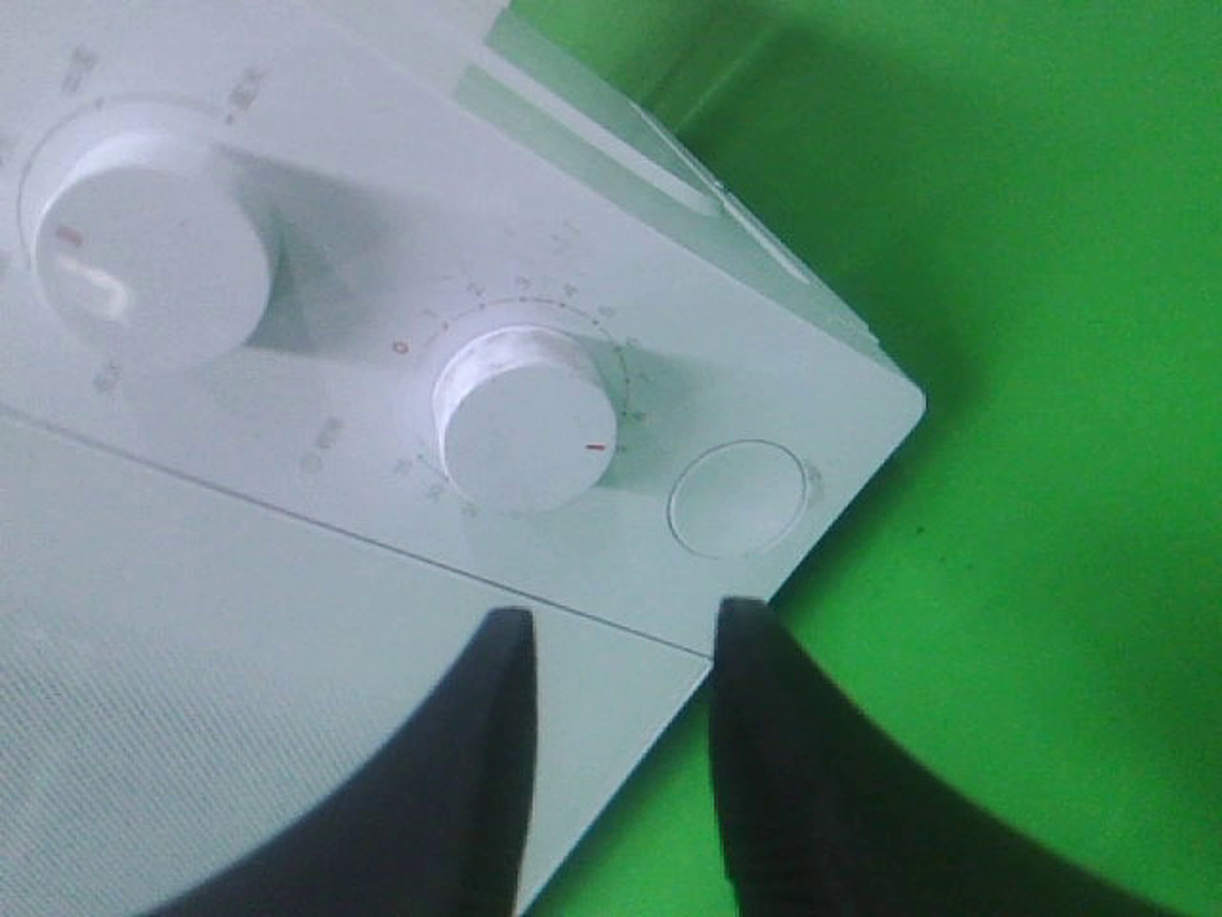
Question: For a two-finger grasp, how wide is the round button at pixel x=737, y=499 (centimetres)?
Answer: 3 centimetres.

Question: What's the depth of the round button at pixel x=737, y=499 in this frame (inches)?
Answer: 9 inches.

